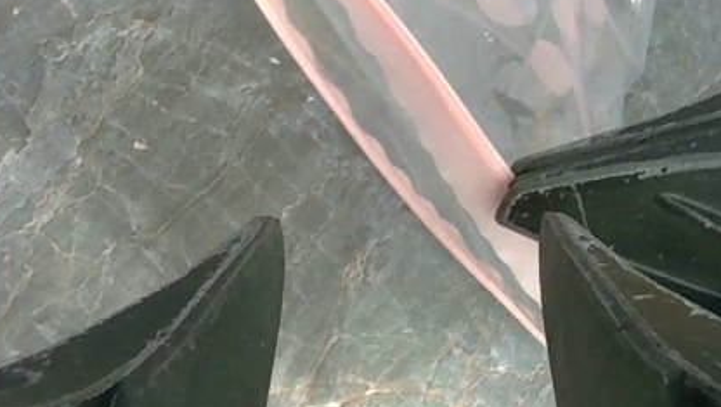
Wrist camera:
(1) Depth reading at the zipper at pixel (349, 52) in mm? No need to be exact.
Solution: 167 mm
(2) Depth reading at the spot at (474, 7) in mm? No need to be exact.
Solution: 380 mm
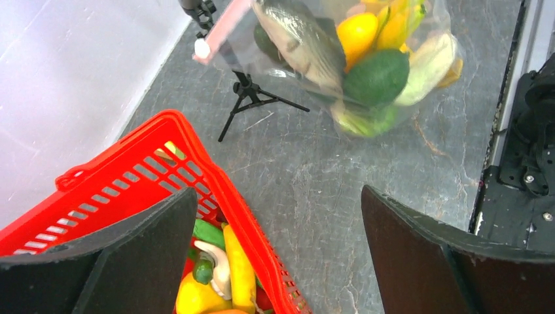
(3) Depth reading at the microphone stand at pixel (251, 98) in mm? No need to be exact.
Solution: 547 mm
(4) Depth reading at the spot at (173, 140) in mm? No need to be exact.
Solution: 333 mm
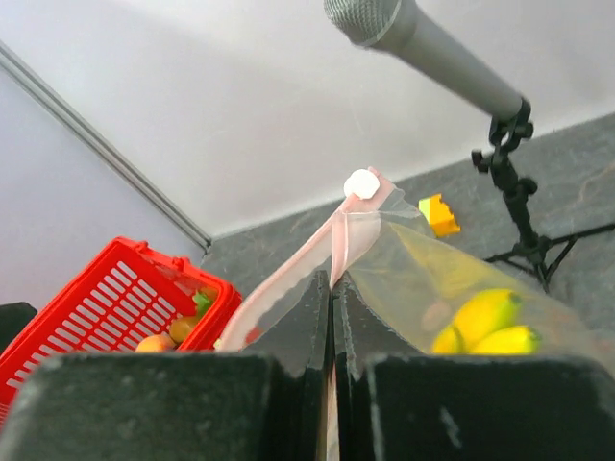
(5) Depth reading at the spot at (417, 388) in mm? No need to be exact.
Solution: 32 mm
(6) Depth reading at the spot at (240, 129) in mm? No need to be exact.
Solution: 856 mm
